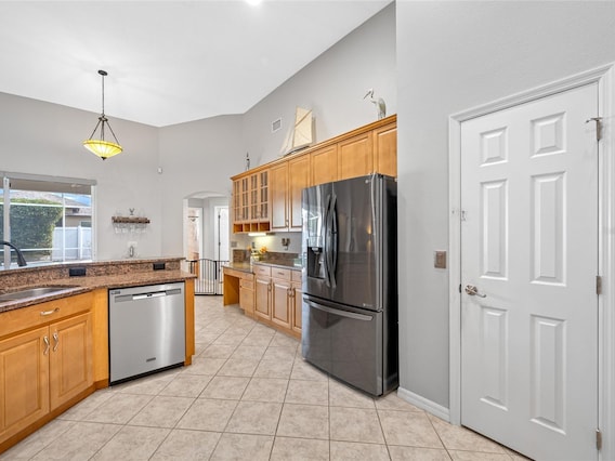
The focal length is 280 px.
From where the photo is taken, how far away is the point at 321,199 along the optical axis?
279 centimetres

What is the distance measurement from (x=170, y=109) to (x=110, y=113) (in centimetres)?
122

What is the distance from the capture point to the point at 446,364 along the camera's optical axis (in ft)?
6.98

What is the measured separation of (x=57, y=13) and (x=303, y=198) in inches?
132

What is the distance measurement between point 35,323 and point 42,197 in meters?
4.42

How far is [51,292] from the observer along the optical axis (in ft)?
7.20

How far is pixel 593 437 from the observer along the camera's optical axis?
155 centimetres

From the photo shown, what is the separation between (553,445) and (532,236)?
1.19m

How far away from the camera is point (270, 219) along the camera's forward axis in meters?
4.56

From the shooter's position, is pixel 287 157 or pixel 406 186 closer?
pixel 406 186

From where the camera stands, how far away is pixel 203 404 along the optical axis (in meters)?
2.24

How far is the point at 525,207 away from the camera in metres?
1.76

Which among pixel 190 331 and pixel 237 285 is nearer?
pixel 190 331

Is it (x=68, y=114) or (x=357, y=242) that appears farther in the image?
(x=68, y=114)

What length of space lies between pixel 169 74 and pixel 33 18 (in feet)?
5.02

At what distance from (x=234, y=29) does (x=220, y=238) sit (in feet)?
18.7

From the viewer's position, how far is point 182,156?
6104 millimetres

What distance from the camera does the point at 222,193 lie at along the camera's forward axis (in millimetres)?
6008

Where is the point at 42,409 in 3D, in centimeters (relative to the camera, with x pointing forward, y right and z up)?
(188, -184, -125)

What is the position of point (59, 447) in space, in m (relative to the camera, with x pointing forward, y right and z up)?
(1.73, -1.59, -1.39)

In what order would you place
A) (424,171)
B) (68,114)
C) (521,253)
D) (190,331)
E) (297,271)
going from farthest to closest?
(68,114) → (297,271) → (190,331) → (424,171) → (521,253)

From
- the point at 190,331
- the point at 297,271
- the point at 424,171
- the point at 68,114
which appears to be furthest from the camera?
the point at 68,114

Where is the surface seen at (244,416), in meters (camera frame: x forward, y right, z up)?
(2.10, -0.48, -1.39)
